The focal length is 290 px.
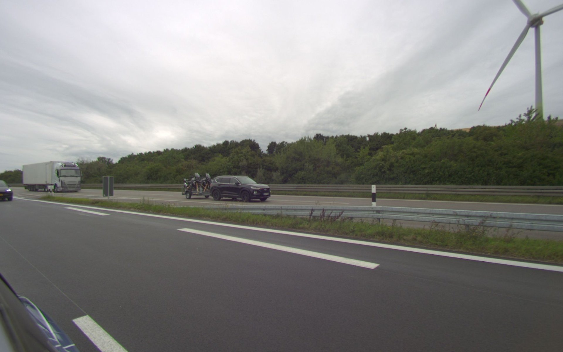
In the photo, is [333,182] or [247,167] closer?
[333,182]

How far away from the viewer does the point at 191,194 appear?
21.7 metres

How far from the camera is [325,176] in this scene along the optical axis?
27.2 m

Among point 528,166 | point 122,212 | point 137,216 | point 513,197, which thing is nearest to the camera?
point 137,216

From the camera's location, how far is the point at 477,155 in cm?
2075

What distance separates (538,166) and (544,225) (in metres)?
17.0

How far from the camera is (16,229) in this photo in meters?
9.22

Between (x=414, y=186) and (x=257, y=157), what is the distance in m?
19.7

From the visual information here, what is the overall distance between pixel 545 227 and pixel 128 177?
5342cm

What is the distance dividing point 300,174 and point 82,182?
53055 mm

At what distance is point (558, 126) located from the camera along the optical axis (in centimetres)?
2020

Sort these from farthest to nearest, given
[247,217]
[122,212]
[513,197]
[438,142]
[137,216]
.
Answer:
[438,142]
[513,197]
[122,212]
[137,216]
[247,217]

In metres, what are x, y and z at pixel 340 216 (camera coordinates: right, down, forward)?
(1.80, 1.14, 8.26)

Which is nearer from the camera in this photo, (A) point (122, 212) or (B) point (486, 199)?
(A) point (122, 212)

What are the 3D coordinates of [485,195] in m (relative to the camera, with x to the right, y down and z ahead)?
(12.66, 1.20, 17.77)

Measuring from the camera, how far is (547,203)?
14.9 meters

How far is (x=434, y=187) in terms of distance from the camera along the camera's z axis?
62.6 feet

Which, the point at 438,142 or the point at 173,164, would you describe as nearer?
the point at 438,142

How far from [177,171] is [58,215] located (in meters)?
30.5

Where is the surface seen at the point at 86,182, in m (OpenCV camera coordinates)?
(-38.49, 1.52, 59.19)

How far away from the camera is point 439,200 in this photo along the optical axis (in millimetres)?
17844

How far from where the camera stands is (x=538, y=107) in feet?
70.9

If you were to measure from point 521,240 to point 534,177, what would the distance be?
16764 millimetres
